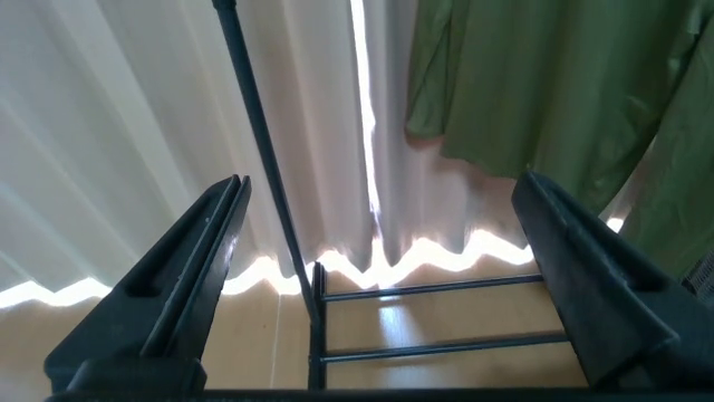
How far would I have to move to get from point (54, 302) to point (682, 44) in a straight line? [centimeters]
149 cm.
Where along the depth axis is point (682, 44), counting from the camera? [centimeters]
37 cm.
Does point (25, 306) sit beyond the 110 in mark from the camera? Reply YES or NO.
NO.
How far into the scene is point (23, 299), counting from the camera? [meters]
1.09 m.
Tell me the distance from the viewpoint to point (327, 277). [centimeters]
104 cm.
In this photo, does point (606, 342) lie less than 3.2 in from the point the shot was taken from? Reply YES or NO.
NO.
